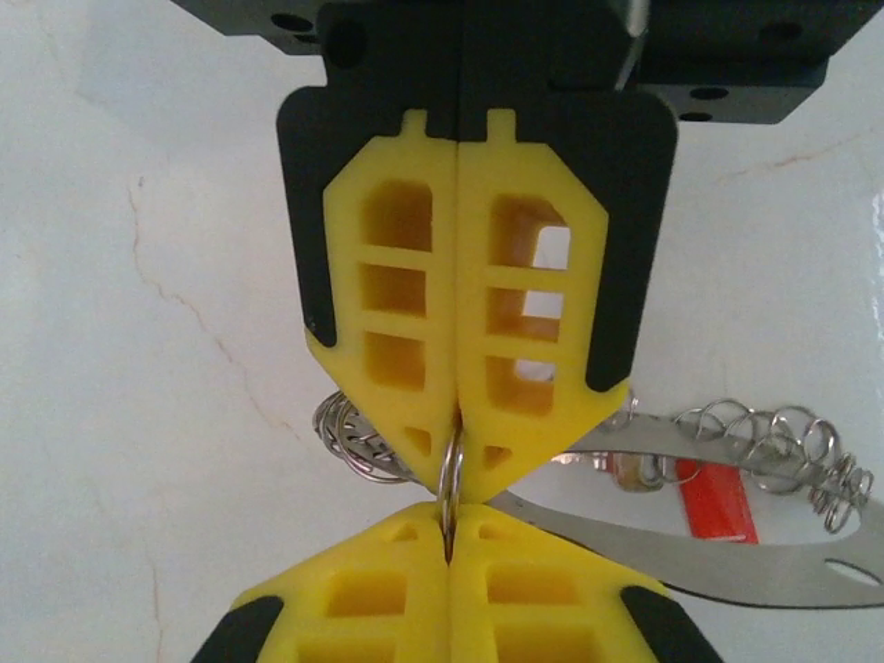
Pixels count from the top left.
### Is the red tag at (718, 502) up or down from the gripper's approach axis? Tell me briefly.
It's down in the gripper's frame.

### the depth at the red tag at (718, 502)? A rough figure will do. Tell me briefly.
About 21 centimeters.

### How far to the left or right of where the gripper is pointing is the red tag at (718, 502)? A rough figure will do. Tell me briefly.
It's 10 centimeters right.

